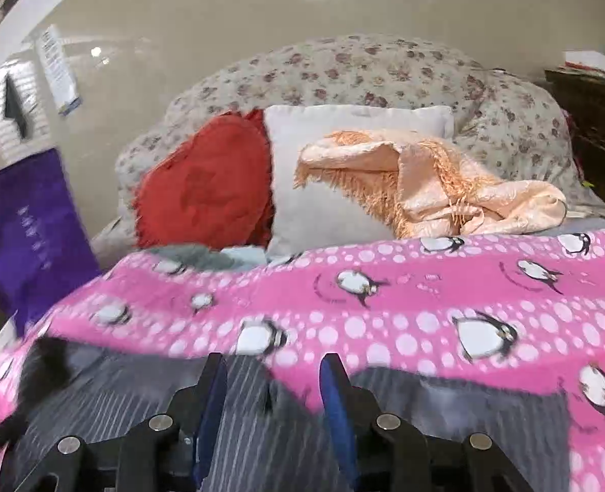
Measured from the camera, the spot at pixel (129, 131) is 1094 millimeters away.
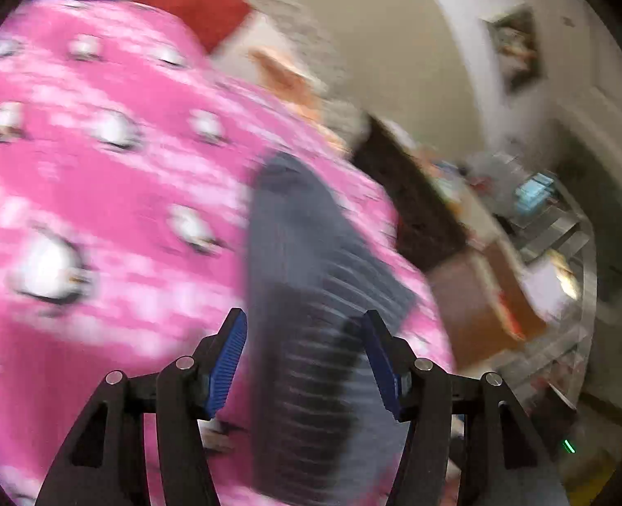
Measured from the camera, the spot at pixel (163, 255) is 153 millimeters away.
